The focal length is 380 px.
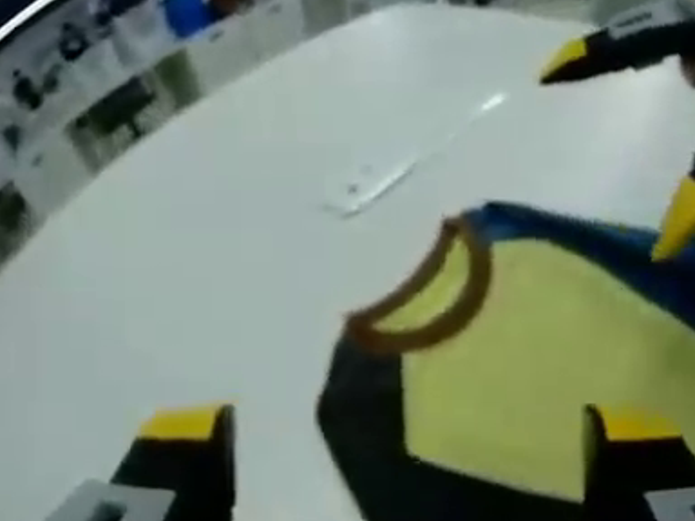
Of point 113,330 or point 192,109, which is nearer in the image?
point 113,330

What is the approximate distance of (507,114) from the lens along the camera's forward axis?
0.426 meters

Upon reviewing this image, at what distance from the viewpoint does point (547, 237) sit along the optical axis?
0.284 m

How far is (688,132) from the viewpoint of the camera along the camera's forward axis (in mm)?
323

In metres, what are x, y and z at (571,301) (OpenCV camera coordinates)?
(0.160, 0.031, 0.244)

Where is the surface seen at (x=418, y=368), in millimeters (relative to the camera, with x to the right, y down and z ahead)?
(46, 72, 248)

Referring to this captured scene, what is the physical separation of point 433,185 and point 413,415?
9.04 inches

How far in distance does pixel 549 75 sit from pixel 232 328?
12.65 inches

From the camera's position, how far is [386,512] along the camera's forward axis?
0.190 meters

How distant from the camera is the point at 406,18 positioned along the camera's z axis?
0.823m

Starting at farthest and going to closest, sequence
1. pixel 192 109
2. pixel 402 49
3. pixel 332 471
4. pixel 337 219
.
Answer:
pixel 192 109 → pixel 402 49 → pixel 337 219 → pixel 332 471

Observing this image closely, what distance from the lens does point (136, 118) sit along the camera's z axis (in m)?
2.527

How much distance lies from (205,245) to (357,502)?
0.306 metres

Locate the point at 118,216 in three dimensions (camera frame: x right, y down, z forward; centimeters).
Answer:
(-36.1, -6.4, 52.2)

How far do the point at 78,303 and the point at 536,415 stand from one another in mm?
514

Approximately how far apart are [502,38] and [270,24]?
1.797 metres

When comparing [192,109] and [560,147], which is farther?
[192,109]

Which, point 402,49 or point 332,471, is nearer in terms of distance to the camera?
point 332,471

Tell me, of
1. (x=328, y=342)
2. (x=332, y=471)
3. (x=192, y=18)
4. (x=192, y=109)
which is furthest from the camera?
(x=192, y=18)

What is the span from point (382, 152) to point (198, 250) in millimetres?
236

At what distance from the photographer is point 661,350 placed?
0.643ft

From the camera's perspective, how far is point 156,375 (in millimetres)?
307

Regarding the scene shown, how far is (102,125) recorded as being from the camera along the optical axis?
234.6 cm
